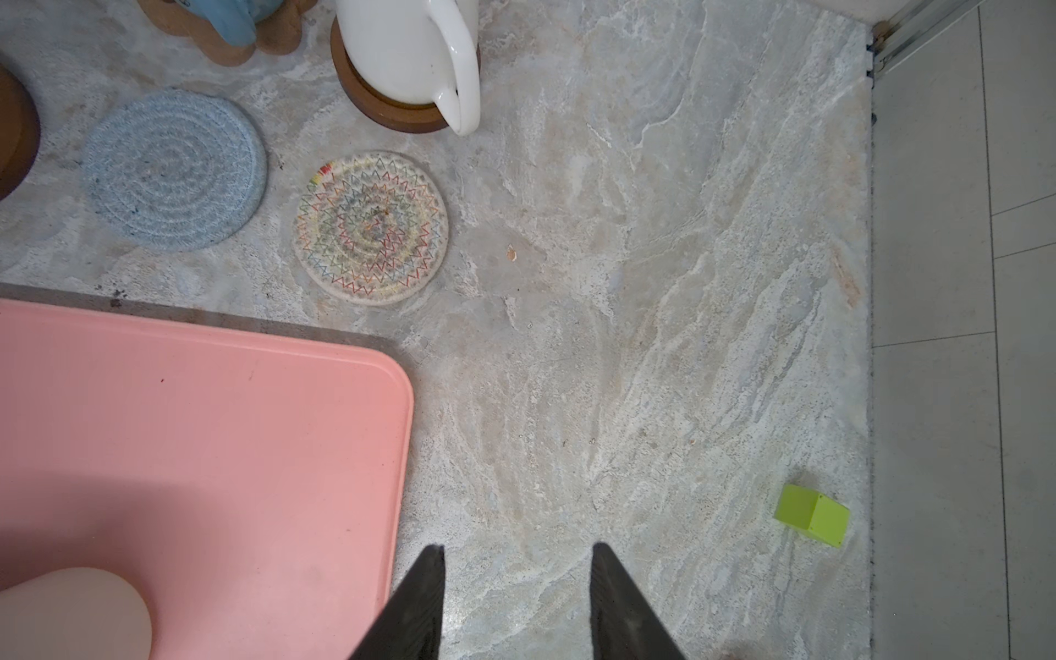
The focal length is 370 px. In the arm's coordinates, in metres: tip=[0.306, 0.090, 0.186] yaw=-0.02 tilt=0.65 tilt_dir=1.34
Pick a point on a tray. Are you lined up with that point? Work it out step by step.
Tray: at (229, 400)
Spot straight below the gripper: (465, 473)
Gap right in the image ≈ -0.154 m
Gap up in the image ≈ 0.047 m
Image right, in the arm's axes = (cos(yaw), sin(yaw)) = (cos(-0.02), sin(-0.02)) = (1.000, -0.020)
Image up, in the arm's axes = (-sin(yaw), cos(yaw)) = (0.020, 1.000)
Move = gap right · image right + gap up · image up = -0.154 · (1.000, -0.020) + 0.047 · (0.020, 1.000) = (-0.153, 0.050) m
Target = tip + move = (0.306, 0.090) + (-0.153, 0.050) = (0.153, 0.140) m
Distance to move = √((-0.153)² + 0.050²) = 0.161 m
Lined up (within 0.02 m)? 0.161 ≥ 0.02, so no
